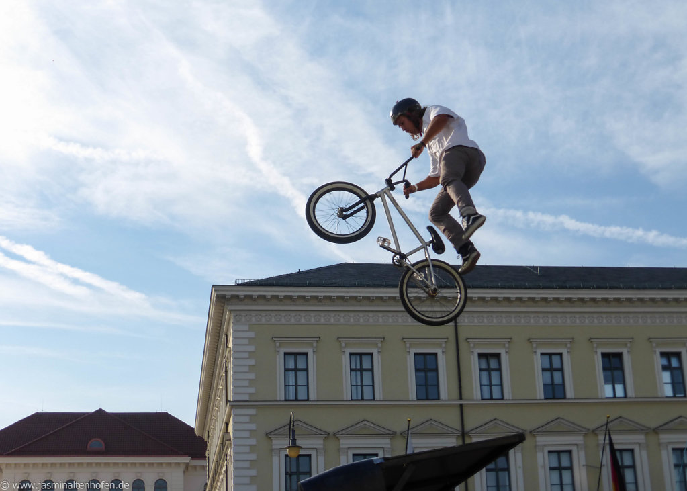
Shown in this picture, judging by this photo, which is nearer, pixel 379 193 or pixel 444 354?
pixel 379 193

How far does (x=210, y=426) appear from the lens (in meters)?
57.5

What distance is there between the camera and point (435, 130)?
9.73m

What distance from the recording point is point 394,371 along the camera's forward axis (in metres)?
34.8

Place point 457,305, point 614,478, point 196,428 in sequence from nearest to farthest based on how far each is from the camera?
point 457,305 → point 614,478 → point 196,428

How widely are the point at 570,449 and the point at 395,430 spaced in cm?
657

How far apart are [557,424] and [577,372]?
7.18 feet

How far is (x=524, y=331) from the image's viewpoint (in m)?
35.9

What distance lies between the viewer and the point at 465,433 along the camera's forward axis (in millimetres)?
34375

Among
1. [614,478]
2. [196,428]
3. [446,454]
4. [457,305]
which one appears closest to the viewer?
[446,454]

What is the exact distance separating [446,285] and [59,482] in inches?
2403

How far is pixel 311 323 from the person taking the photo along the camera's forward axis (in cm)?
3494

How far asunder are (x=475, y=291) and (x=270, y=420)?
29.6 feet

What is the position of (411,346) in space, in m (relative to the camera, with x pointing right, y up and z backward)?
(2.52, -3.76, -35.12)

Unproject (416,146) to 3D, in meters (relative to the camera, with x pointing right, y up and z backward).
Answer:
(0.78, 1.05, -10.04)

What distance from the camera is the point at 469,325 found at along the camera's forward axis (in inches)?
1410

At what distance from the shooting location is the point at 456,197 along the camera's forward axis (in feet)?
31.2

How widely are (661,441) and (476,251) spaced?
28707 millimetres

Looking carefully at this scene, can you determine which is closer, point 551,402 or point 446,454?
point 446,454

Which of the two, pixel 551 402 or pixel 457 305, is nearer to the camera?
pixel 457 305

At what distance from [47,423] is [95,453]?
11.9 m

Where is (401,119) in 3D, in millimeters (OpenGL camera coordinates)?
(619, 1337, -10023)

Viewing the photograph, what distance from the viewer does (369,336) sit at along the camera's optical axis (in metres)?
35.0
